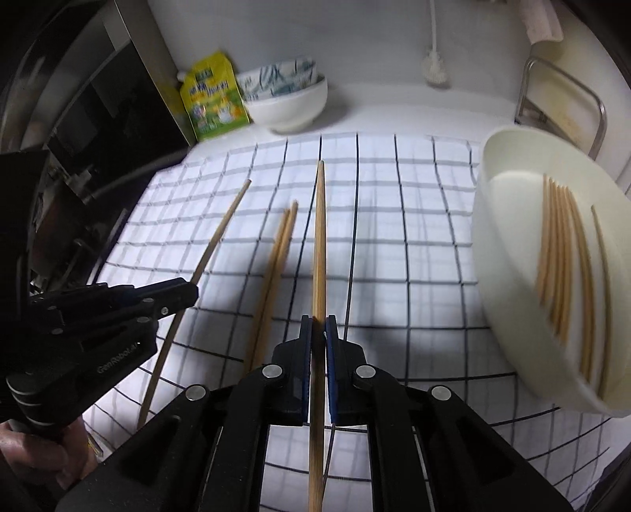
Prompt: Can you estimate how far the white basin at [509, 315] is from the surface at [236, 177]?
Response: Approximately 331 millimetres.

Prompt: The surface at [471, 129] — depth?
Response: Approximately 289 millimetres.

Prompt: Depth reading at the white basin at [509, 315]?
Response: Approximately 109 millimetres.

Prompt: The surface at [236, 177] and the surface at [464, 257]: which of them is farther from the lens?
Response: The surface at [236, 177].

